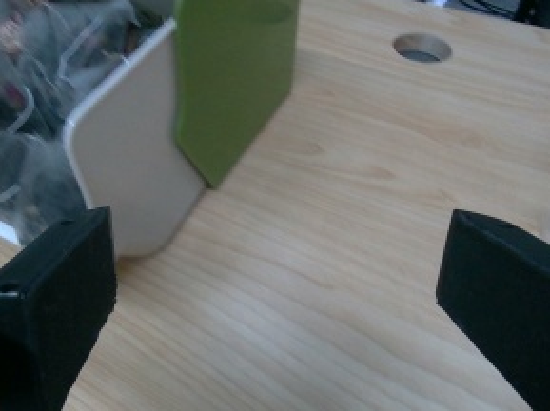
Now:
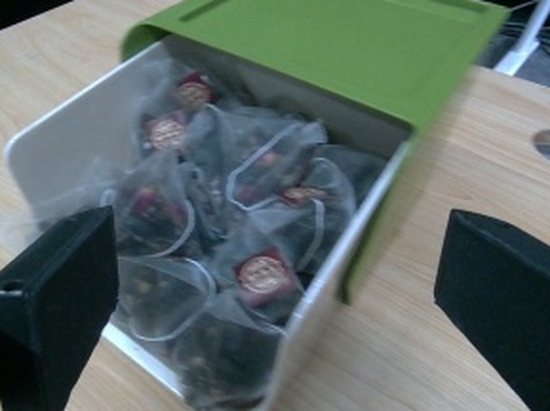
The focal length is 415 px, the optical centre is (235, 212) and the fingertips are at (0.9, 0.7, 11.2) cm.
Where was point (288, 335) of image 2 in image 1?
[67, 132]
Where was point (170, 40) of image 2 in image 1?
out of view
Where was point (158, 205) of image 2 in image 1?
out of view
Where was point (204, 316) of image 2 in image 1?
[35, 172]
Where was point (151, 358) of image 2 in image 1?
out of view
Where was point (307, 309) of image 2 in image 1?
[87, 109]
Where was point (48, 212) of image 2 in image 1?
out of view
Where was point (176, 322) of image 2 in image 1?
[10, 181]
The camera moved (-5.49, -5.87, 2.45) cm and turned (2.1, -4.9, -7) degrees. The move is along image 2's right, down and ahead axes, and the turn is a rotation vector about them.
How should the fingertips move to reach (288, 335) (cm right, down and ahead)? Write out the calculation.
Same point in image 1: (67, 132)
Lens distortion: small
With the camera's turn undone = (67, 132) rotated by (-2.1, 4.9, 7) degrees = (118, 133)
Shift in y = 133 - 335 = -202 px
Pixels from centre = 133 - 212 = -79 px
Depth = (focal length × move down - pixels from centre × move ahead) / shift = (415 × (-5.87) - (-79) × 2.45) / (-202) = (-2436.05 - (-193.55)) / (-202) = -2242.5 / (-202) = 11.1 cm
Right of the camera = (x - centre x) × depth / focal length = (288 - 235) × 11.1 / 415 = 1.4 cm
Down from the camera = (y - centre y) × depth / focal length = (335 - 212) × 11.1 / 415 = 3.3 cm
From the fingertips = (right, down, depth) - fingertips = (1.4, 3.3, 11.1) - (0.9, 0.7, 11.2) = (0.5, 2.6, -0.1) cm
Between the fingers? no
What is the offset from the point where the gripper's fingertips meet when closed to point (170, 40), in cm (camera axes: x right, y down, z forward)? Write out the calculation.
Same point in image 1: out of view, so can't triangulate
Depth ≈ 21.2 cm
Right of the camera = (x - centre x) × depth / focal length = (170 - 235) × 21.2 / 415 = -3.3 cm
Down from the camera = (y - centre y) × depth / focal length = (40 - 212) × 21.2 / 415 = -8.8 cm
From the fingertips = (right, down, depth) - fingertips = (-3.3, -8.8, 21.2) - (0.9, 0.7, 11.2) = (-4.2, -9.5, 10.0) cm
Between the fingers? no
